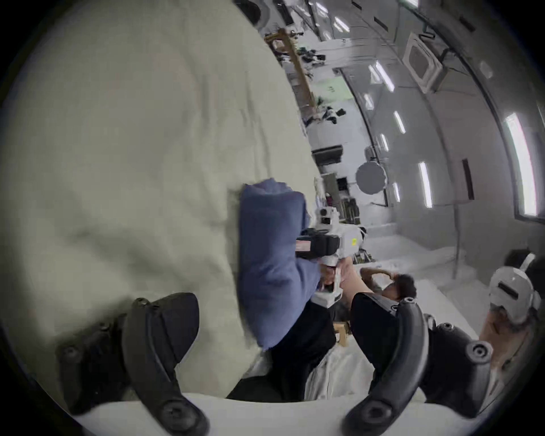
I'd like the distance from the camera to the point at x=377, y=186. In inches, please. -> 134.3
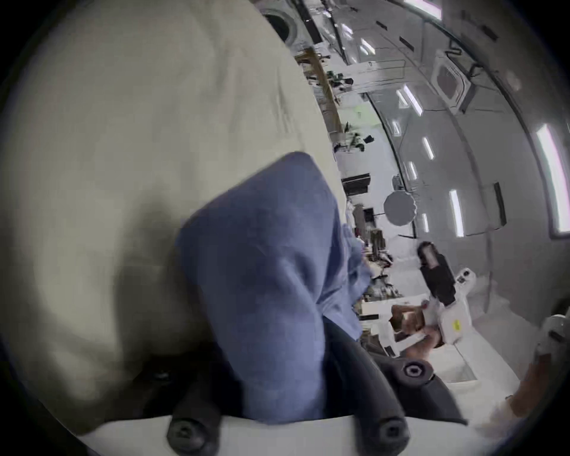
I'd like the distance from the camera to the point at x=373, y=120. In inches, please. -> 157.4
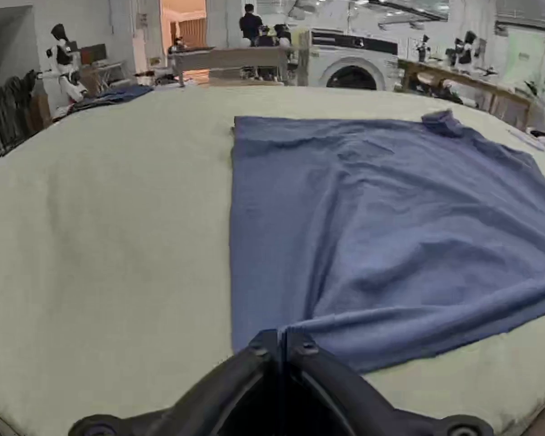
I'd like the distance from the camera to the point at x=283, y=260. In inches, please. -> 7.5
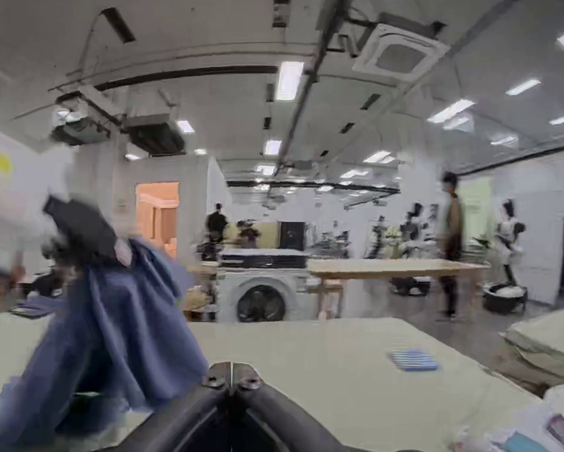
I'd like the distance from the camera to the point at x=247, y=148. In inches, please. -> 363.4
